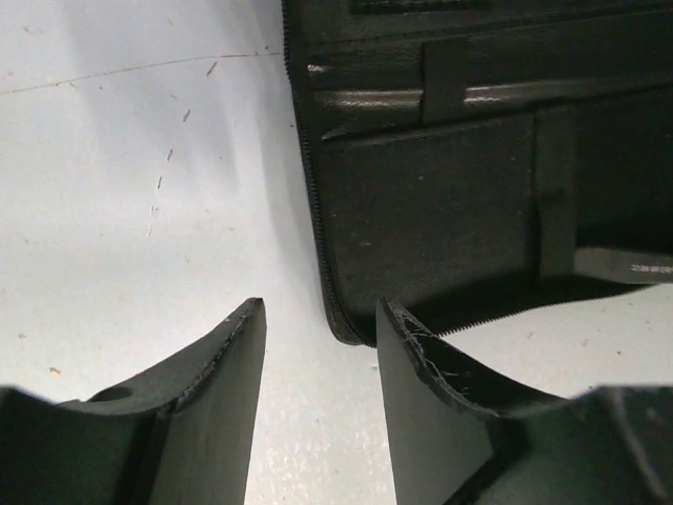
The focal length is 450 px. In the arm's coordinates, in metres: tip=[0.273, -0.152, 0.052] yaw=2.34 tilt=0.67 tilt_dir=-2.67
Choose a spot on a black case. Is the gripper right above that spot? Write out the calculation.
Black case: at (529, 130)
Going straight down, the gripper lands at: (295, 274)
Offset right in the image ≈ 0.097 m
Offset up in the image ≈ 0.059 m
Image right, in the arm's axes = (cos(yaw), sin(yaw)) = (cos(2.34), sin(2.34)) = (-0.696, 0.718)
Image up, in the arm's axes = (-sin(yaw), cos(yaw)) = (-0.718, -0.696)
Move = offset right × image right + offset up × image up = 0.097 × (-0.696, 0.718) + 0.059 × (-0.718, -0.696) = (-0.110, 0.029) m
New position = tip + move = (0.273, -0.152) + (-0.110, 0.029) = (0.163, -0.123) m
Length of the move = √((-0.110)² + 0.029²) = 0.114 m
Lined up (within 0.02 m)? 0.114 ≥ 0.02, so no
